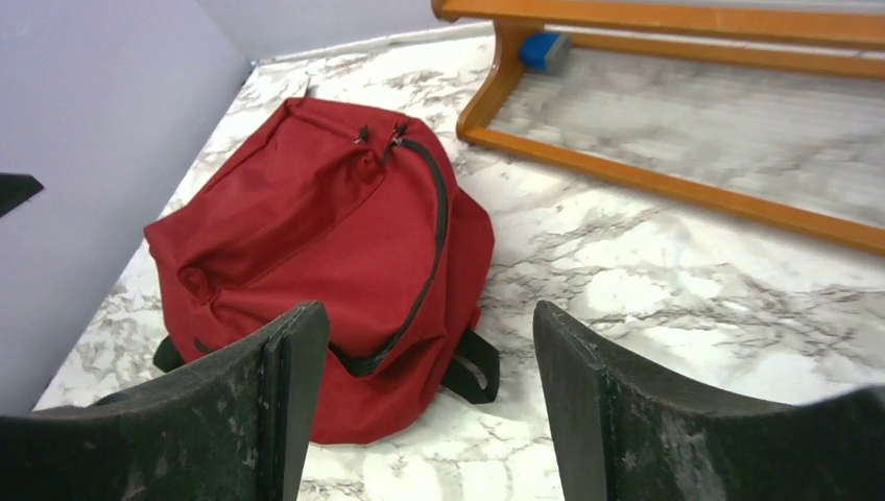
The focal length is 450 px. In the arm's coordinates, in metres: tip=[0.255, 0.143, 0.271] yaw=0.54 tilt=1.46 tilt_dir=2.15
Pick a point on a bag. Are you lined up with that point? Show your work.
Bag: pixel (313, 218)
Where the gripper would land if lowered straight down: (561, 447)
Offset right in the image ≈ -0.196 m
Offset up in the image ≈ 0.211 m
Image right, in the arm's axes = (cos(yaw), sin(yaw)) = (cos(0.54), sin(0.54)) = (0.858, 0.514)
Image up, in the arm's axes = (-sin(yaw), cos(yaw)) = (-0.514, 0.858)
Move = offset right * image right + offset up * image up = -0.196 * (0.858, 0.514) + 0.211 * (-0.514, 0.858) = (-0.277, 0.080) m
Target = tip + move = (0.255, 0.143) + (-0.277, 0.080) = (-0.022, 0.223) m
Length of the move = sqrt((-0.277)^2 + 0.080^2) = 0.288 m
Lined up (within 0.02 m)? 0.288 >= 0.02, so no
